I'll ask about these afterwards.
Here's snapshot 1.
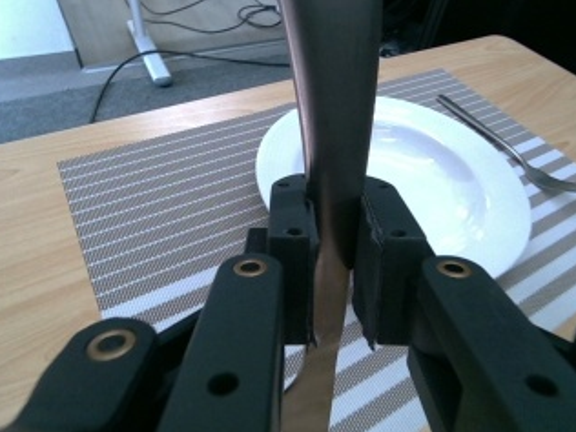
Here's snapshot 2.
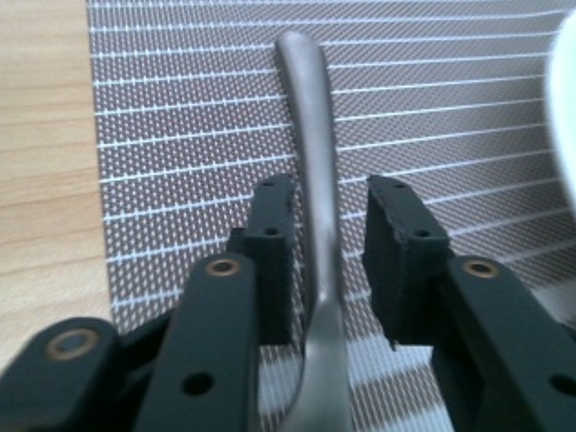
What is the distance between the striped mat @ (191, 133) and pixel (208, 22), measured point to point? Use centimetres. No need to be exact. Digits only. 5
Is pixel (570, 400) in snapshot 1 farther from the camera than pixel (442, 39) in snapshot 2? no
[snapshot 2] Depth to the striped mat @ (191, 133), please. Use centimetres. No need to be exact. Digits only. 13
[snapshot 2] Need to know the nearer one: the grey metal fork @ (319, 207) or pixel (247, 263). pixel (247, 263)
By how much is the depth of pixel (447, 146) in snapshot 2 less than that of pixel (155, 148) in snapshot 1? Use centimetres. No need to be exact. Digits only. 20
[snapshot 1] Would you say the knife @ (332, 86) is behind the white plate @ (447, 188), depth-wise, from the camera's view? no
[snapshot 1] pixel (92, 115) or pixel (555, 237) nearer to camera pixel (555, 237)
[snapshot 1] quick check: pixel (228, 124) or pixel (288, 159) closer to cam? pixel (288, 159)
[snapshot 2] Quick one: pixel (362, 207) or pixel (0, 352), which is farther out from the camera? pixel (362, 207)
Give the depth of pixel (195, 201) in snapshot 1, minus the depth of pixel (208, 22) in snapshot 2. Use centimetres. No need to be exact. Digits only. 16
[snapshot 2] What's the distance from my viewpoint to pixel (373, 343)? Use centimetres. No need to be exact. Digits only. 11
